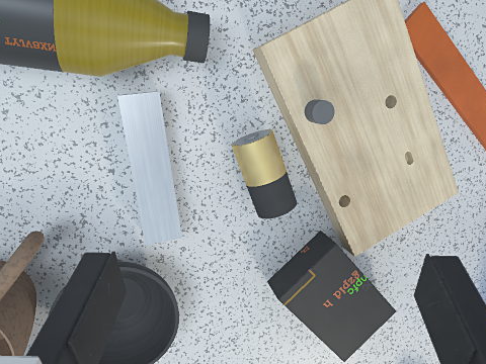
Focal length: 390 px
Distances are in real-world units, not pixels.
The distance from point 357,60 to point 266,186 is 4.6 inches.
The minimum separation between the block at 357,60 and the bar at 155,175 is 3.0 inches.
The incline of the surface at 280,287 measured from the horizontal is 89°.
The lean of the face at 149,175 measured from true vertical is 90°.
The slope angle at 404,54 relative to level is 0°.
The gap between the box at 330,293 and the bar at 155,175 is 3.6 inches.
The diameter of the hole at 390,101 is 0.4 inches.
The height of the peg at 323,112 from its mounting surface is 0.6 inches.
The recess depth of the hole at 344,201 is 0.6 inches.
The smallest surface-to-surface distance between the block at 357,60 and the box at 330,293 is 0.2 inches.
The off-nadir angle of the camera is 19°.
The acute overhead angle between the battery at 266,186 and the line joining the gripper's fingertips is 70°.
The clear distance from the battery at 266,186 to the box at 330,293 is 1.8 inches.
